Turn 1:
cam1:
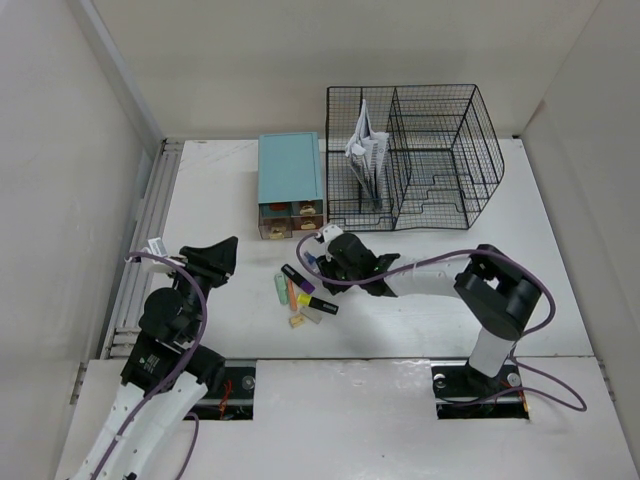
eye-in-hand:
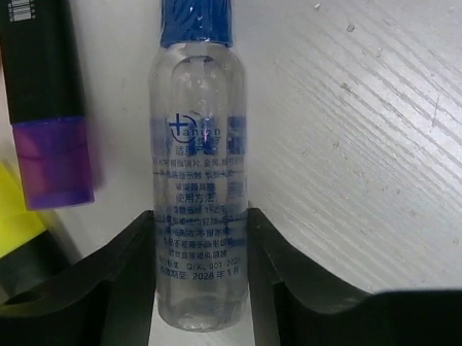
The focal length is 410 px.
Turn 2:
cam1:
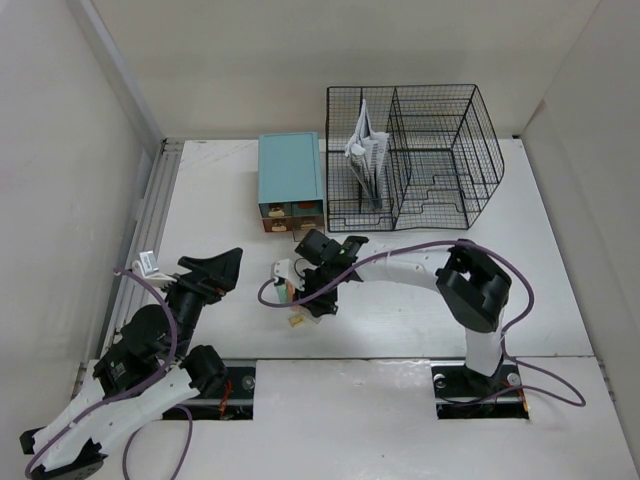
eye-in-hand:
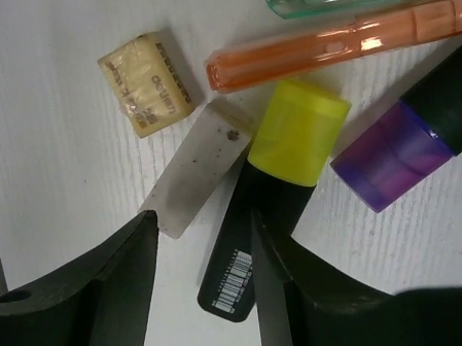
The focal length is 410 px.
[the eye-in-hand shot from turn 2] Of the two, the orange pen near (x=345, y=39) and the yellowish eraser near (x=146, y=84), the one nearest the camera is the orange pen.
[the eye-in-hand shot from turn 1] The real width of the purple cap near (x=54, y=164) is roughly 25 millimeters.
